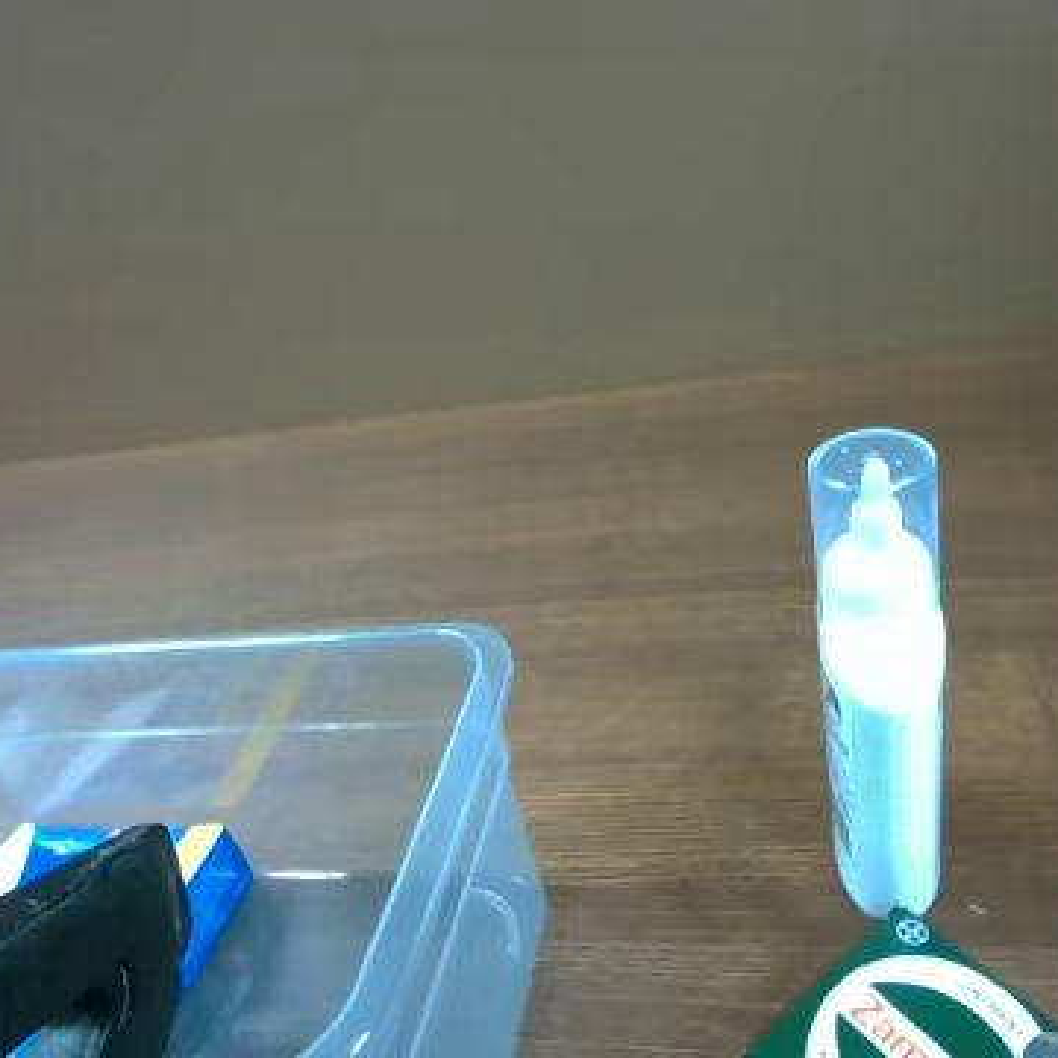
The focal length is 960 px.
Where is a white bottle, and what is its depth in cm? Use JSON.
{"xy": [874, 465], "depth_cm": 21.2}
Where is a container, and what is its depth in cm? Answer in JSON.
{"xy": [312, 739], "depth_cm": 29.5}
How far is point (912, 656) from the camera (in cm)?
21.8
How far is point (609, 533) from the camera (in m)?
0.475
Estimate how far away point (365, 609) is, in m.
0.456
